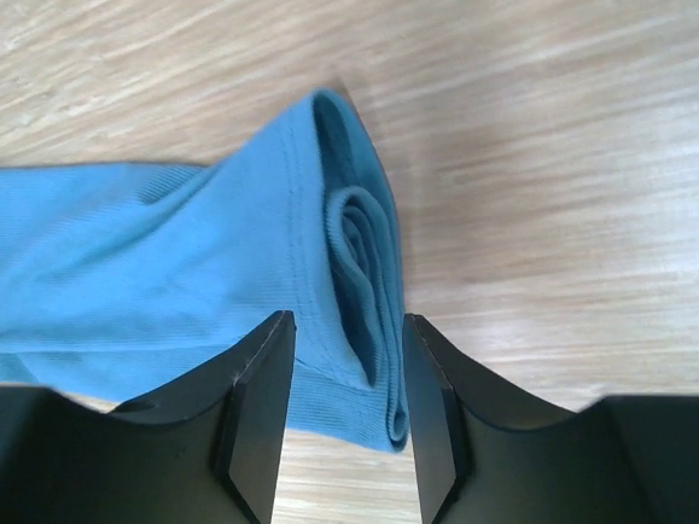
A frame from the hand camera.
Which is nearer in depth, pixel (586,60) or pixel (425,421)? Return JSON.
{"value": "pixel (425,421)"}
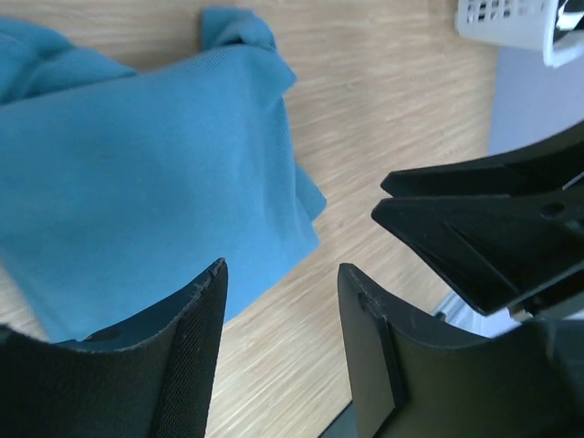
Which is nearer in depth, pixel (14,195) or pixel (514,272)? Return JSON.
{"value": "pixel (14,195)"}
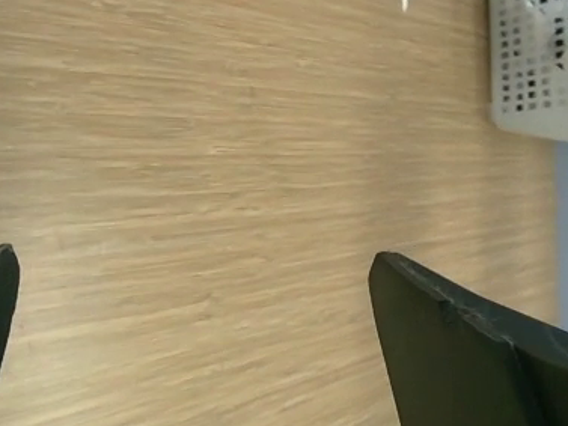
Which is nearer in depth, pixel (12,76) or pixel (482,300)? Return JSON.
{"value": "pixel (482,300)"}
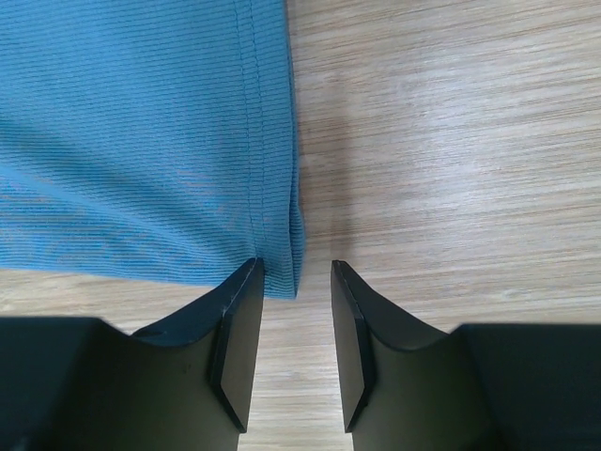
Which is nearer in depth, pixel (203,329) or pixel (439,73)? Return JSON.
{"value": "pixel (203,329)"}
